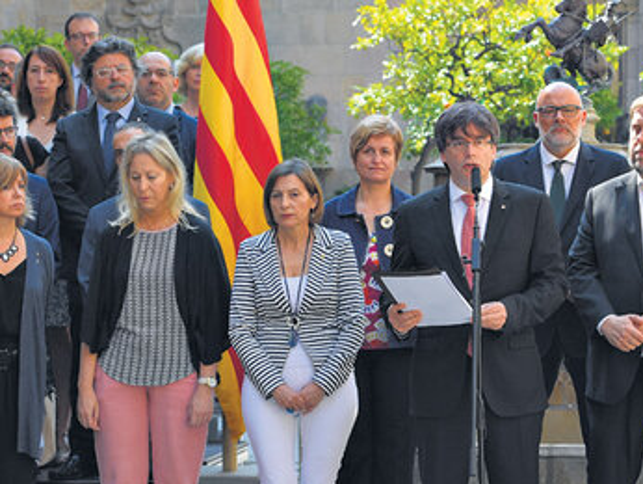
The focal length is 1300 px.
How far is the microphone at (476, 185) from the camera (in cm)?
544.1
